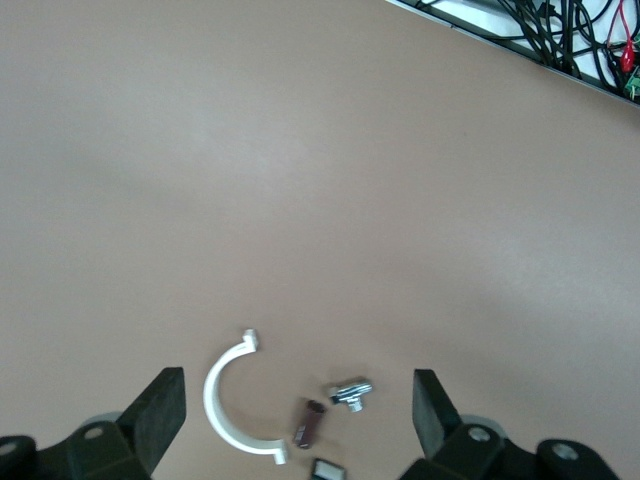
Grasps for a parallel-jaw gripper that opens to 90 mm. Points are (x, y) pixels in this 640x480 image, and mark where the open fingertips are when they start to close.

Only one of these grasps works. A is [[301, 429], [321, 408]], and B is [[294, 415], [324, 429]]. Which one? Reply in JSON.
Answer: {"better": "B", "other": "too_narrow"}

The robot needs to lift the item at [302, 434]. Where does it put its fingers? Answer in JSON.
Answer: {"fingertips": [[294, 415], [323, 427]]}

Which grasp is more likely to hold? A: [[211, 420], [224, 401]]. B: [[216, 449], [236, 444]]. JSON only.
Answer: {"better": "A", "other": "finger_hits_object"}

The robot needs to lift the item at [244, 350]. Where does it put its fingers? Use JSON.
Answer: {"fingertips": [[203, 413], [230, 408]]}

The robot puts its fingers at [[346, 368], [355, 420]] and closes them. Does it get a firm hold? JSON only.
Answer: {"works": true}

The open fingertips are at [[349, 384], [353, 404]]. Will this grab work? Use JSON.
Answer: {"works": false, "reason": "too_narrow"}

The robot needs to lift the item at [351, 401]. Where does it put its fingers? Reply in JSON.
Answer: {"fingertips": [[346, 376], [356, 413]]}

